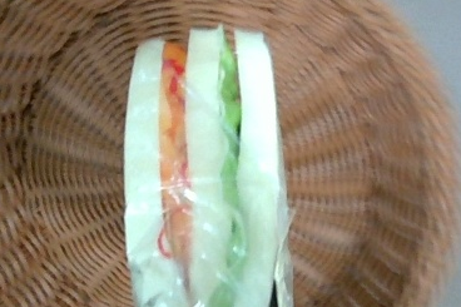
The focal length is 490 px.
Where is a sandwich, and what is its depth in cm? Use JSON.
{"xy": [206, 178], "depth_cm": 12.7}
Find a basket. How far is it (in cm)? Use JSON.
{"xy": [28, 114], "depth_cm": 27.3}
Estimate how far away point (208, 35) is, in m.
0.14
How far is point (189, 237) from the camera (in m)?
0.12
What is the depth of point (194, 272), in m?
0.12
